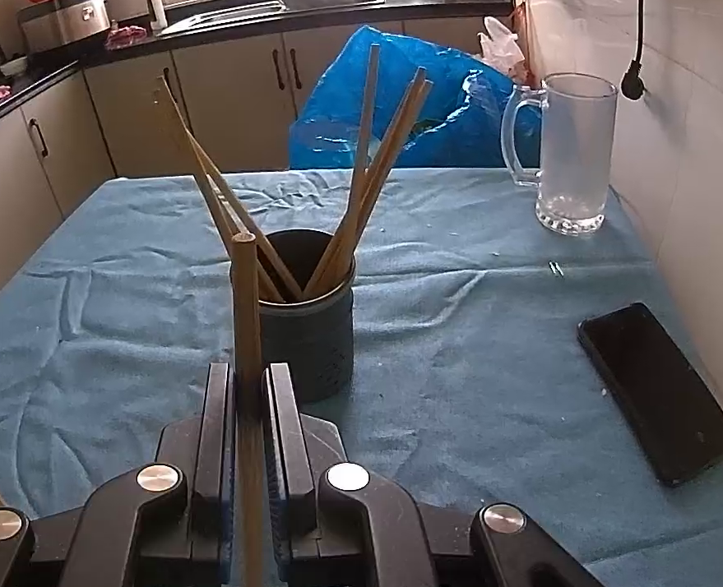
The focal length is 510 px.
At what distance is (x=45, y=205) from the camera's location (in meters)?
1.300

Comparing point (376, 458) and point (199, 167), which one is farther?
point (376, 458)

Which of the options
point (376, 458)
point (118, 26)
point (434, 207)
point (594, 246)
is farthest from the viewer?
point (118, 26)

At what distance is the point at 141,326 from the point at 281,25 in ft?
4.046

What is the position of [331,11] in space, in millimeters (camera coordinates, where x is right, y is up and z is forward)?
(-55, 830, 1331)

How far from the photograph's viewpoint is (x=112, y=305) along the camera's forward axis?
1.490 feet

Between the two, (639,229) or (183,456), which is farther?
(639,229)

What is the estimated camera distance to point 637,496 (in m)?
0.280

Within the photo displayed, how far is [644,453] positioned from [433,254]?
0.277m

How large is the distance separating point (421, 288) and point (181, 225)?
296mm

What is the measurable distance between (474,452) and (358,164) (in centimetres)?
20.1

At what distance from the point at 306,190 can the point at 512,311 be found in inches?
11.95

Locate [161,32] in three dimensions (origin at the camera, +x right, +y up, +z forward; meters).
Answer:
(-0.654, 0.902, 1.468)

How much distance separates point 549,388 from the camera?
36.0 cm

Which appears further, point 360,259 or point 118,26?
point 118,26

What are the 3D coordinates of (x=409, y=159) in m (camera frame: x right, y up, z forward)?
(0.069, 0.181, 0.675)

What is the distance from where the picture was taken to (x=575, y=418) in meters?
0.337

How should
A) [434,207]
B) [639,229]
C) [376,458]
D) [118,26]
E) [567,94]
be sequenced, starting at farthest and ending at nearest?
[118,26], [639,229], [434,207], [567,94], [376,458]

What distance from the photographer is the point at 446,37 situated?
1.340 metres

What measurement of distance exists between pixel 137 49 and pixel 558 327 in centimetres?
154.2

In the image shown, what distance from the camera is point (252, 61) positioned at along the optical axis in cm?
141.2

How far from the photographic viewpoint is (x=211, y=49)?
54.67 inches

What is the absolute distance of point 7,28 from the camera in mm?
1534
